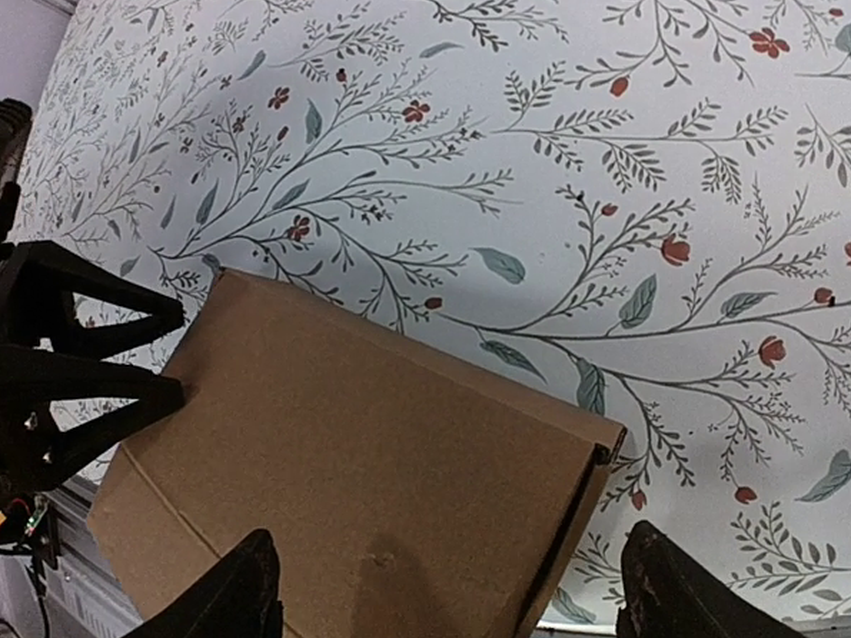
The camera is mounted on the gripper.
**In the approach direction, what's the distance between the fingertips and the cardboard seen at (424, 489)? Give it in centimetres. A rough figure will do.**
3 centimeters

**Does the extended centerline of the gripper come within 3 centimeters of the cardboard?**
yes

